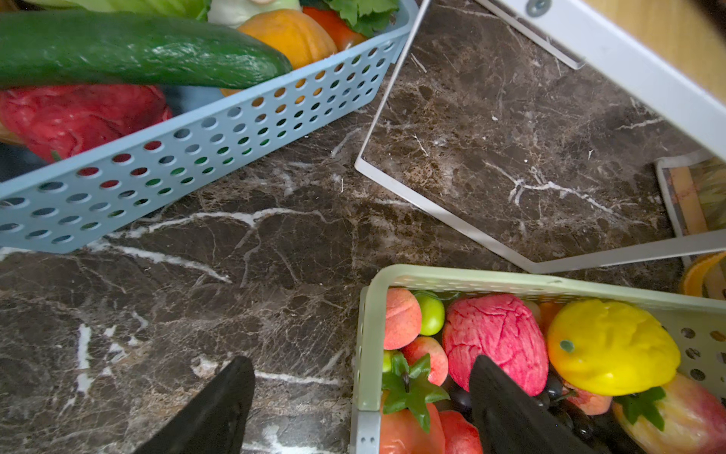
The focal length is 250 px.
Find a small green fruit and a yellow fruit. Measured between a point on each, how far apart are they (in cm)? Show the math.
Small green fruit: at (432, 306), depth ≈ 18.8 cm
Yellow fruit: at (613, 352), depth ≈ 14.3 cm
Offset in the image plane ≈ 9.1 cm
Depth offset = 18.8 - 14.3 = 4.5 cm
Distance = √(offset in the image plane² + depth offset²) = √(9.1² + 4.5²) = 10.2 cm
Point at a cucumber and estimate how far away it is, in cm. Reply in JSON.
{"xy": [72, 46], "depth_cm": 11.5}
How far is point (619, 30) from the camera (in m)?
0.089
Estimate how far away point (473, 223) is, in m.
0.251
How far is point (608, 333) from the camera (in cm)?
15.0
